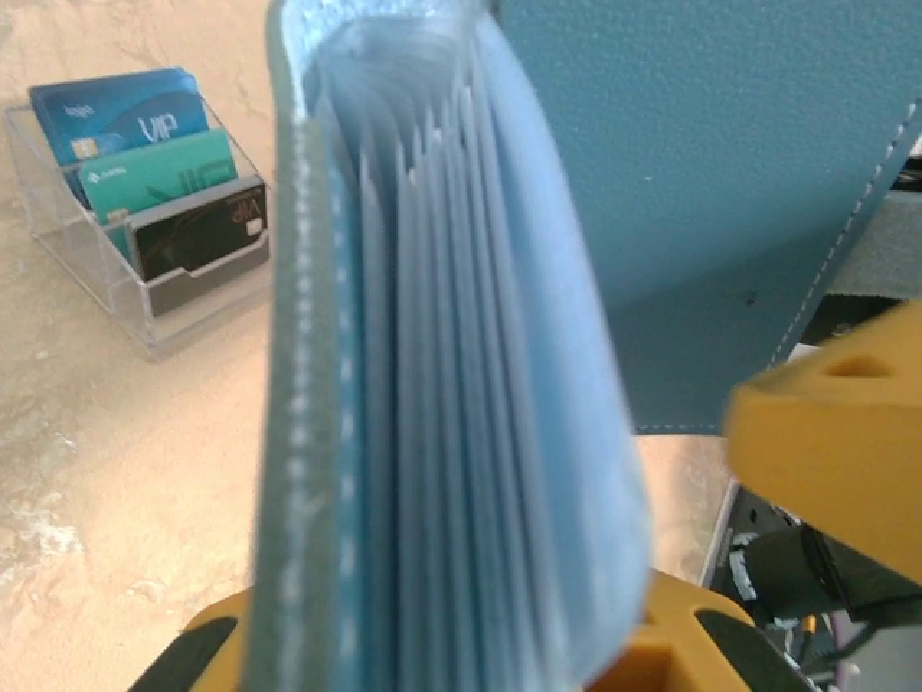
How far away along the pointing direction is the black card near 206,232 from the gripper fingertips?
229 millimeters
What distance along the pointing axis separates the jaws from the teal card near 163,176?
235 millimeters
Gripper-to-wallet alignment offset, please.
3 millimeters left, then 47 millimeters up
Which way should you move, and how far in each direction, so you point directly at the teal card near 163,176?
158 millimeters left, then 21 millimeters up
How far must the end effector travel sideways and vertically to aim directly at the blue card near 137,121?
173 millimeters left, then 47 millimeters up
How far ahead of your fingertips is the blue card near 137,121, counting only the way the gripper faces?
248 millimeters
Would the gripper have to move left or right to meet the black card near 206,232?
left
